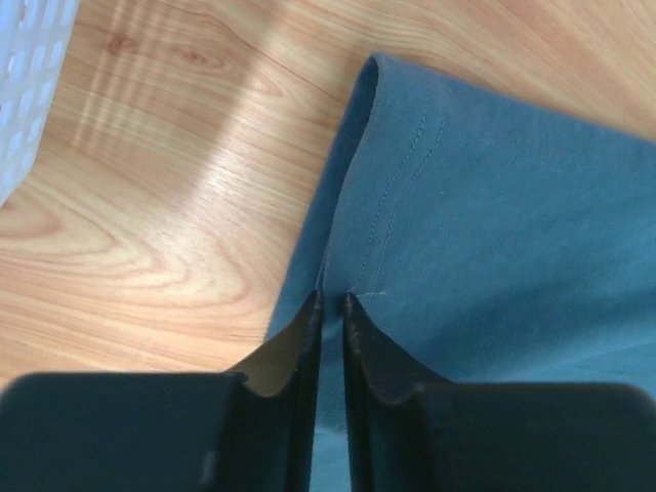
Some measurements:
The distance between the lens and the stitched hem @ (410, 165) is 14 cm.
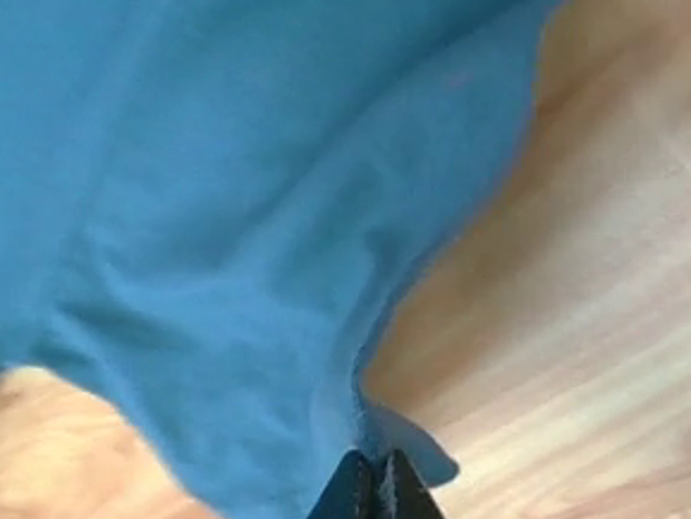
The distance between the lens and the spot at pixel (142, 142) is 25 cm.
